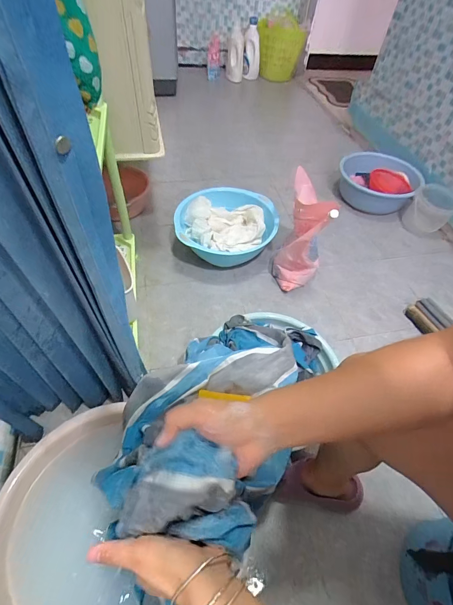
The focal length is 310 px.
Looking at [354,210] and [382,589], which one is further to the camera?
[354,210]

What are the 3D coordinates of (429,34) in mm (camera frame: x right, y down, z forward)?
(742, -979, 1134)

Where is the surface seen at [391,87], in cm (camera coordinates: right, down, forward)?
(73.8, -96.1, 138.4)

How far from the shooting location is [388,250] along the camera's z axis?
1.20 metres

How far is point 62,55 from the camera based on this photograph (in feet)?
0.92

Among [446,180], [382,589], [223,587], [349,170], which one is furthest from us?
[349,170]

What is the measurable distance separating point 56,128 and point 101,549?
0.40 meters

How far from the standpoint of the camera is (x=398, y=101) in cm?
139.6

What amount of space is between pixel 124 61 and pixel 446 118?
1191mm

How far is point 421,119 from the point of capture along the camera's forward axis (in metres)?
1.28

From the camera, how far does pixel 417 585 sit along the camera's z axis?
563 millimetres

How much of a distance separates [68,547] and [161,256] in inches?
32.58

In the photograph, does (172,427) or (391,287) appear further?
(391,287)

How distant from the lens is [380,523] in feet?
2.19

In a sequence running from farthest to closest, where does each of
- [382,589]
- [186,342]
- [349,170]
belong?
[349,170]
[186,342]
[382,589]

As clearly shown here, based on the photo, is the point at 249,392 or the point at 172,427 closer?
the point at 172,427

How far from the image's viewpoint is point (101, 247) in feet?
1.38

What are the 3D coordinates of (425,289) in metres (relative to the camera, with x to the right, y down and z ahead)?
(0.710, -0.046, 1.104)

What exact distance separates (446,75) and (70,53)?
1424 mm

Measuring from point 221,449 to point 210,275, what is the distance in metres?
0.82

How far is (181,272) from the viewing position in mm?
1083

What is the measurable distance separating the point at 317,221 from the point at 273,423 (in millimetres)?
724

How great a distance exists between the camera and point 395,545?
0.64m
